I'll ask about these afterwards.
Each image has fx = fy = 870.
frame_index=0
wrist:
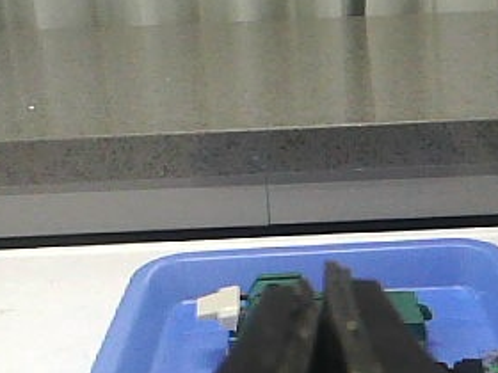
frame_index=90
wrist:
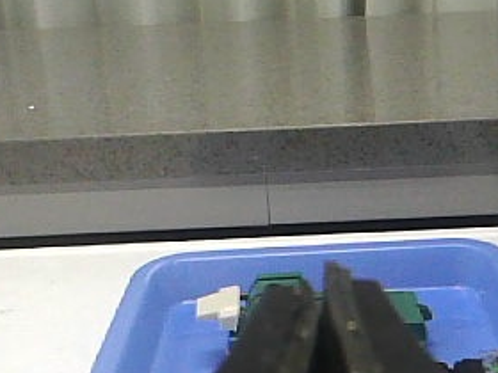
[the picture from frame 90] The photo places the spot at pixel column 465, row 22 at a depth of 44.7 inches.
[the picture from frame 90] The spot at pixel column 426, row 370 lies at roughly 3.5 inches from the camera.
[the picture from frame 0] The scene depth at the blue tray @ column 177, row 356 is 22.3 inches.
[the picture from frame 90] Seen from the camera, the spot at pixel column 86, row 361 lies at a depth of 22.6 inches.
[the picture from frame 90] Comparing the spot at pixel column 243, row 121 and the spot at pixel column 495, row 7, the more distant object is the spot at pixel column 495, row 7.
